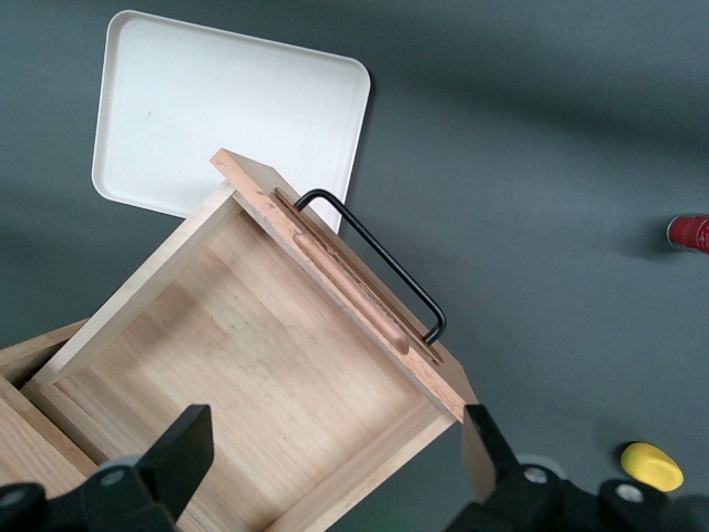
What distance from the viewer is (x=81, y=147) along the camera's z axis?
63.7 centimetres

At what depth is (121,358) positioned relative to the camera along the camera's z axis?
17.77 inches

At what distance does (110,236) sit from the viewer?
2.158 feet

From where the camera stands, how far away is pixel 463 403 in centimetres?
33.3

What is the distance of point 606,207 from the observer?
58.3cm

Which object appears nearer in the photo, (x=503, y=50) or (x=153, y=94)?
(x=503, y=50)

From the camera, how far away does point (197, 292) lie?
1.435 feet

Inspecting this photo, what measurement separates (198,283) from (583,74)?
0.546 m

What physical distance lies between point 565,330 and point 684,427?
23.1cm

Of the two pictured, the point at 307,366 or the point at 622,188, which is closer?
the point at 307,366

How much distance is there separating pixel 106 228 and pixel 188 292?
319 mm

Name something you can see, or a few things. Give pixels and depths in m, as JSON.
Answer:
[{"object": "drawer", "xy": [256, 367], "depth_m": 0.445}]

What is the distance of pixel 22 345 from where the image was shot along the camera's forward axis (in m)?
0.380

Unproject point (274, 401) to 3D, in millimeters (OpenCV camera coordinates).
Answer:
(-91, 143, 448)

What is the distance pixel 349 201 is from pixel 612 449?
1.788ft

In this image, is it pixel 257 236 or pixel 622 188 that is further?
pixel 622 188

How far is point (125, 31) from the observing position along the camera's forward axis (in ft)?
1.970

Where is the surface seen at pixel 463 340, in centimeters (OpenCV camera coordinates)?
(15.3, 11.1, 63.4)
